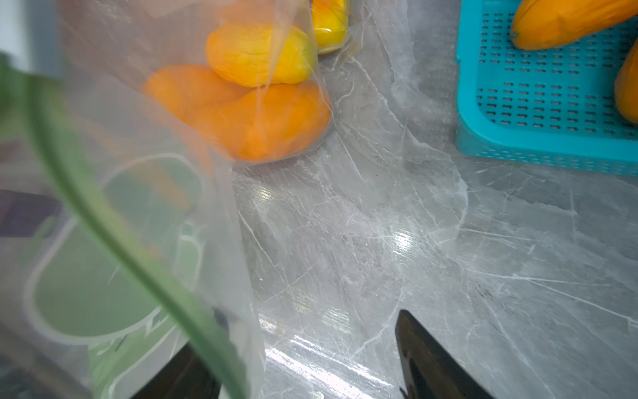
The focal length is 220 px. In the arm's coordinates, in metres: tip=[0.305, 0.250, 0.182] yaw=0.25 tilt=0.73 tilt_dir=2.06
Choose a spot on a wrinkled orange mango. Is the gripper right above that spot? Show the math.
Wrinkled orange mango: pixel (269, 125)
Where the gripper would land: (343, 279)
Error right in the image ≈ -0.065 m
Error up in the image ≈ 0.144 m
Image right, in the arm's axes = (cos(yaw), sin(yaw)) = (cos(0.25), sin(0.25)) = (0.969, 0.247)
Image up, in the arm's axes = (-sin(yaw), cos(yaw)) = (-0.247, 0.969)
Move = error right · image right + error up · image up = -0.065 · (0.969, 0.247) + 0.144 · (-0.247, 0.969) = (-0.099, 0.123) m
Goal = tip + move = (0.305, 0.250) + (-0.099, 0.123) = (0.206, 0.373) m
Distance to move = √((-0.099)² + 0.123²) = 0.158 m
Lined up (within 0.02 m)? 0.158 ≥ 0.02, so no
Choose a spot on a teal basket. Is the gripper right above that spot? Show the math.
Teal basket: pixel (539, 114)
Where the gripper would land: (343, 279)
Error right in the image ≈ 0.218 m
Error up in the image ≈ 0.167 m
Image right, in the arm's axes = (cos(yaw), sin(yaw)) = (cos(0.25), sin(0.25)) = (0.969, 0.247)
Image up, in the arm's axes = (-sin(yaw), cos(yaw)) = (-0.247, 0.969)
Move = error right · image right + error up · image up = 0.218 · (0.969, 0.247) + 0.167 · (-0.247, 0.969) = (0.170, 0.216) m
Goal = tip + move = (0.305, 0.250) + (0.170, 0.216) = (0.475, 0.466) m
Distance to move = √(0.170² + 0.216²) = 0.275 m
Lined up (within 0.02 m)? 0.275 ≥ 0.02, so no
